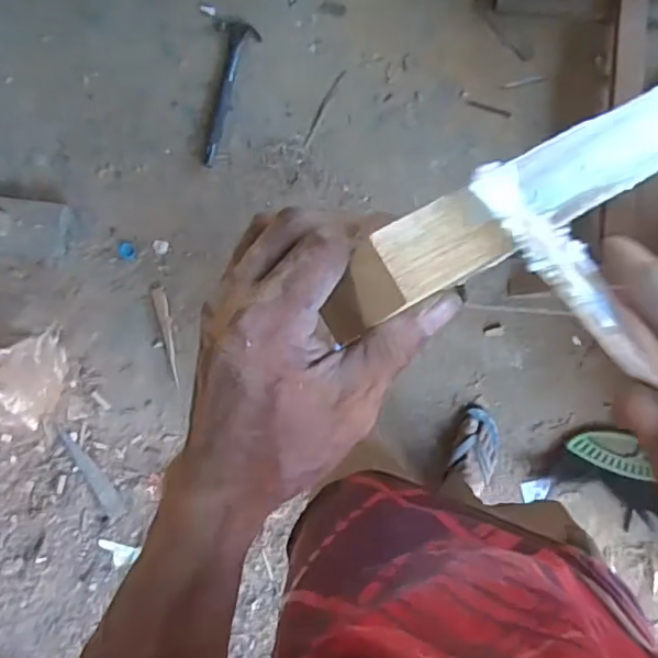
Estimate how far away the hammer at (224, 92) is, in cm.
137.3
